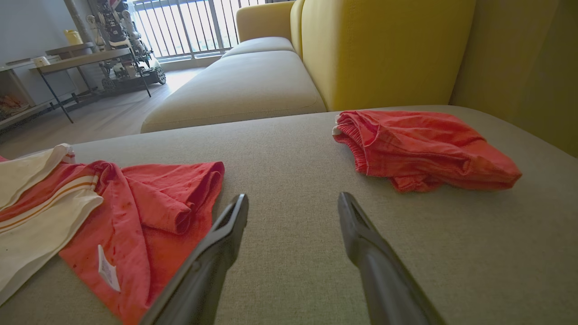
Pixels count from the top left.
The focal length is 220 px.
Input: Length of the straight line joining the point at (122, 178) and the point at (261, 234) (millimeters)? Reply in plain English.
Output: The point at (122, 178) and the point at (261, 234) are 186 millimetres apart.
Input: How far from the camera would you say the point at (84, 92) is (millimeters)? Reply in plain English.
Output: From where the picture was taken, the point at (84, 92) is about 2423 millimetres away.
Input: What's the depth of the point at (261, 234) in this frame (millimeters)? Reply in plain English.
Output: The point at (261, 234) lies at roughly 207 millimetres from the camera.
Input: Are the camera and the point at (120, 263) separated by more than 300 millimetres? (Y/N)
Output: N
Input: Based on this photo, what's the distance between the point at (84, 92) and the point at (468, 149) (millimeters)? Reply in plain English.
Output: The real-world distance between the point at (84, 92) and the point at (468, 149) is approximately 3459 millimetres.
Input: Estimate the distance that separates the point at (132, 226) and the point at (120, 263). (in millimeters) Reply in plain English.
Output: The point at (132, 226) and the point at (120, 263) are 37 millimetres apart.
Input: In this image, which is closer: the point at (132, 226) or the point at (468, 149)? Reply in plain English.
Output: Between the point at (468, 149) and the point at (132, 226), the nearer to the camera turns out to be the point at (132, 226).
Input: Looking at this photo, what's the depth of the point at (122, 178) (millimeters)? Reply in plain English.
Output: The point at (122, 178) appears at a camera distance of 258 millimetres.
